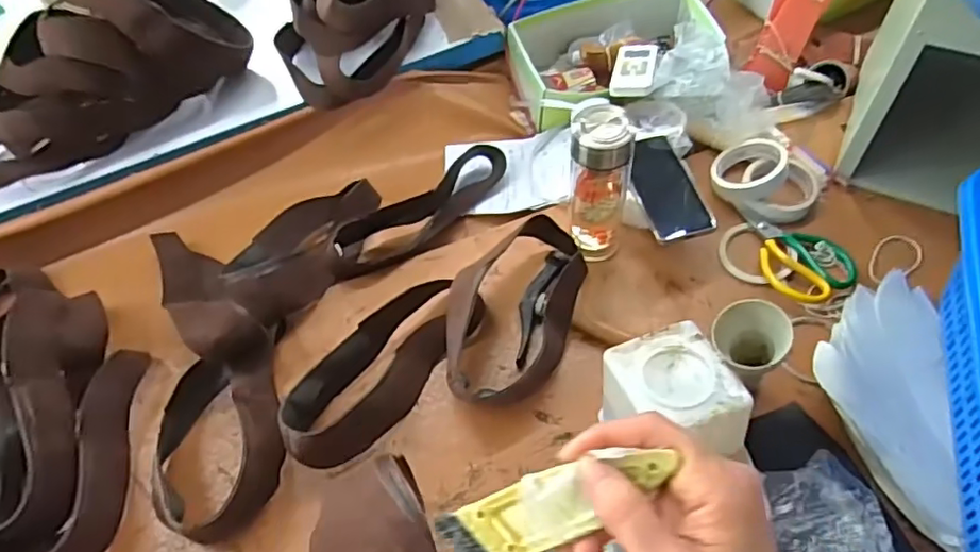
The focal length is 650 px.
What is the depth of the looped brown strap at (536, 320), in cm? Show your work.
Edges: (537, 214), (482, 406)
Actual size: about 23.7 cm
Size in pixels = sqrt((537 - 482)^2 + (406 - 214)^2) = 200 px
Distance from the camera = focal length * actual size / size in pixels = 650 * 23.7 / 200 = 77.0 cm
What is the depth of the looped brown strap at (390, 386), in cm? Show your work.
Edges: (284, 438), (451, 280)
Actual size: about 26.6 cm
Size in pixels = sqrt((451 - 284)^2 + (438 - 280)^2) = 230 px
Distance from the camera = focal length * actual size / size in pixels = 650 * 26.6 / 230 = 75.2 cm
